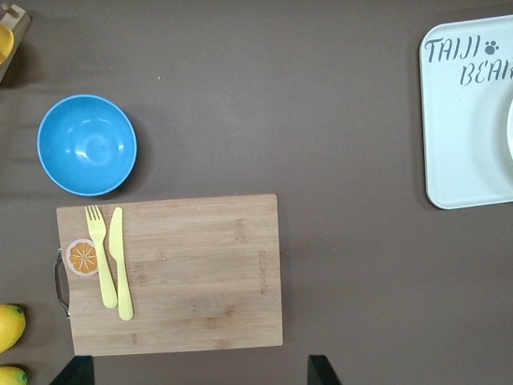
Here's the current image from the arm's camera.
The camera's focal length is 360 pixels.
Q1. Aligning with the yellow plastic utensil seen at 95,222. Lateral correction? Vertical correction? Answer in cm. Positive means right and up.
A1. [-18.1, +3.5]

Q2. After a 20 centimeters push forward along its pointing axis, is the end effector still shy of the wooden cutting board seen at 204,255?
A2. yes

Q3. Relative to the hand, does the orange seen at 81,254 fall on the left or right?
A3. left

